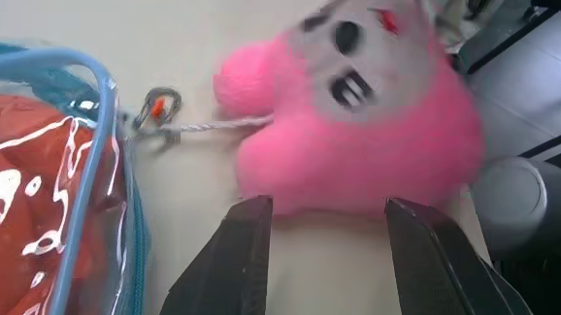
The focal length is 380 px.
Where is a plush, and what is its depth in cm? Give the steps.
Pixel: (375, 124)
Edge pixels: (239, 185), (447, 64)
Size in pixels = √((447 − 239)² + (185 − 64)²) = 241 px
Real size ≈ 9.6 cm
Depth = focal length × real size / size in pixels = 380 × 9.6 / 241 = 15.1 cm
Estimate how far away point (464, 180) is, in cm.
15.5
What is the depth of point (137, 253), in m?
0.134
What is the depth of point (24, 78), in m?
0.150
